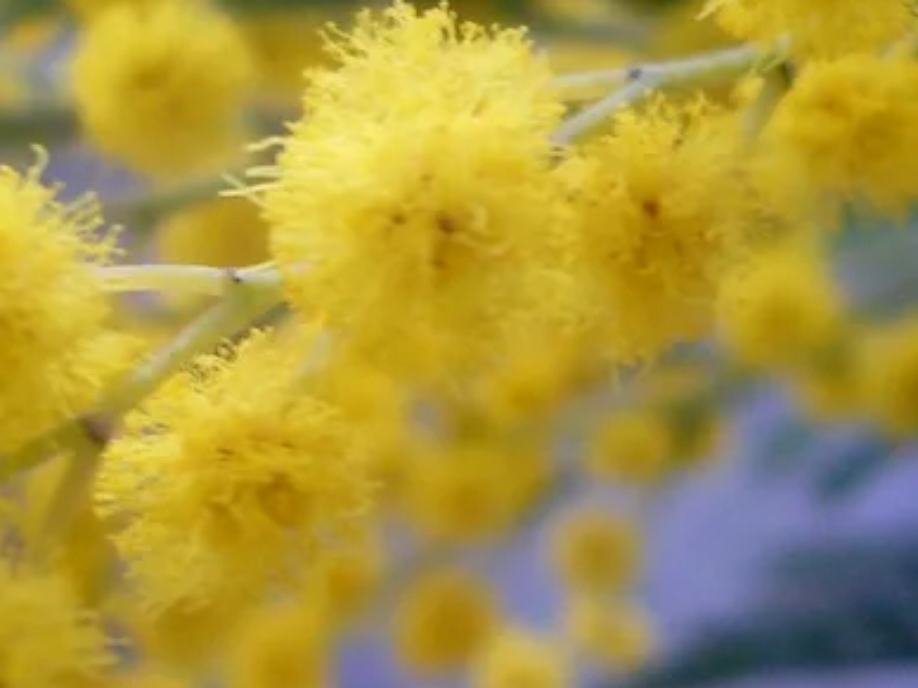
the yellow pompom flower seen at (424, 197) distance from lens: 8.4 centimetres
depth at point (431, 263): 8.4 centimetres
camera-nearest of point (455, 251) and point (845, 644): point (455, 251)
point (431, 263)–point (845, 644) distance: 7.0 centimetres
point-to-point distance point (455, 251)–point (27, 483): 2.2 centimetres
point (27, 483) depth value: 9.5 centimetres
